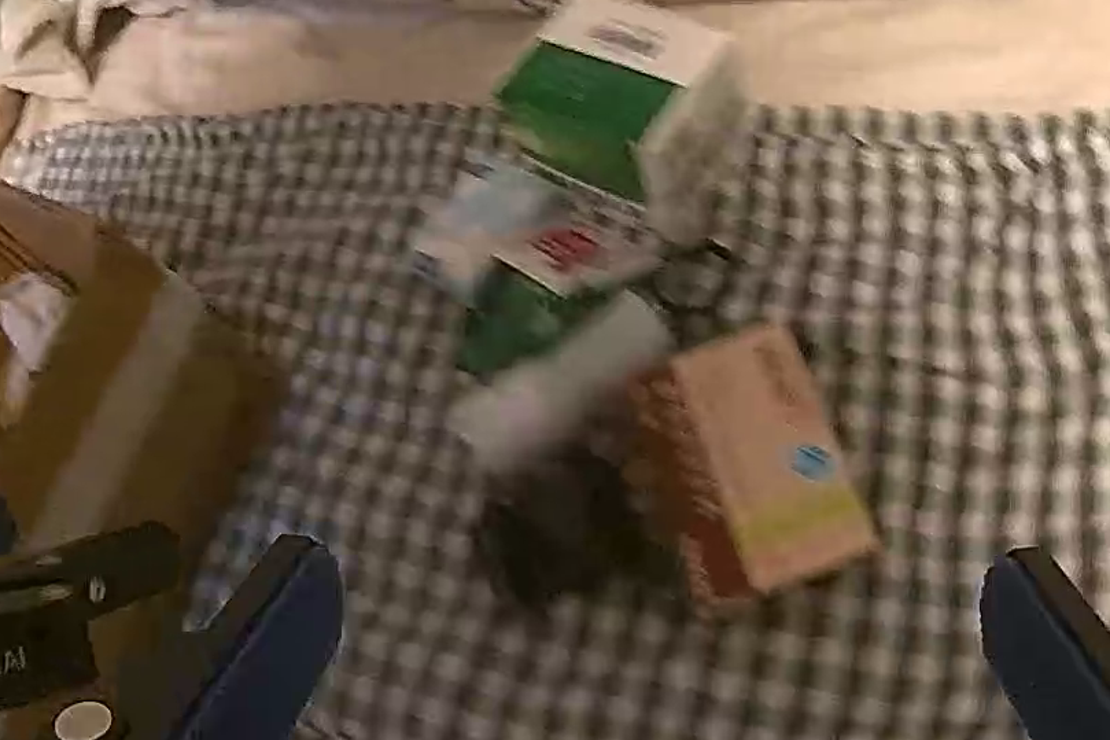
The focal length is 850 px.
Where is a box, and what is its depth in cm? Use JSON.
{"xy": [623, 99], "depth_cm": 35.9}
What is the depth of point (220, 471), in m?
0.348
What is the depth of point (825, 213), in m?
0.389
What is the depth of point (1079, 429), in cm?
32.5
